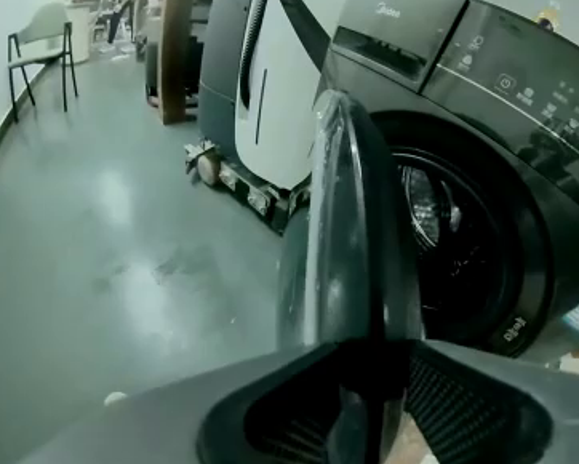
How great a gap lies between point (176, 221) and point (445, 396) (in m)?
1.073

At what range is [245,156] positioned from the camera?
2.777 ft

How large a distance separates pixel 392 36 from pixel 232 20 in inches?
25.55

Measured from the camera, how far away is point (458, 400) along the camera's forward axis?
55 mm

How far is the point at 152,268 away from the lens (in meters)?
0.852

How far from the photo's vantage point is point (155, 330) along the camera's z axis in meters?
0.711

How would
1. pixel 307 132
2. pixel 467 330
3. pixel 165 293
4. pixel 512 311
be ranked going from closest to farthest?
1. pixel 512 311
2. pixel 467 330
3. pixel 307 132
4. pixel 165 293

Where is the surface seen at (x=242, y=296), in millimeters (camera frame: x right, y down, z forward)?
(-160, 213, 817)

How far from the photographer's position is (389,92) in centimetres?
27.4

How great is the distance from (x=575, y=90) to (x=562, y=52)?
41 millimetres

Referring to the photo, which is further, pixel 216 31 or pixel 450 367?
pixel 216 31

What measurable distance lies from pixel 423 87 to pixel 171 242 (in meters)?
0.947

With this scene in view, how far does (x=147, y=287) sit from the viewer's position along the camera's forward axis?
799mm

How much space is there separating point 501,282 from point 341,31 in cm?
45.4

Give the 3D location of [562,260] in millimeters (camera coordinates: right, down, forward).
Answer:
(291, 36, 154)

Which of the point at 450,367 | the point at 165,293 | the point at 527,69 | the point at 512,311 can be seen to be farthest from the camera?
the point at 165,293

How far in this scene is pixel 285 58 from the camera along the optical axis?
22.70 inches

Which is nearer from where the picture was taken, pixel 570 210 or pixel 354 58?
pixel 570 210

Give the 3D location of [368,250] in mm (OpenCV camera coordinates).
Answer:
(32, 8, 96)

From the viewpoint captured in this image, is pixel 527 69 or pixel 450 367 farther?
pixel 527 69

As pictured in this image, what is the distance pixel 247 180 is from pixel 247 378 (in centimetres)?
96.0

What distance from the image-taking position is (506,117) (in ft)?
0.539

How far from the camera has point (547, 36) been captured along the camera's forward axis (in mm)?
100
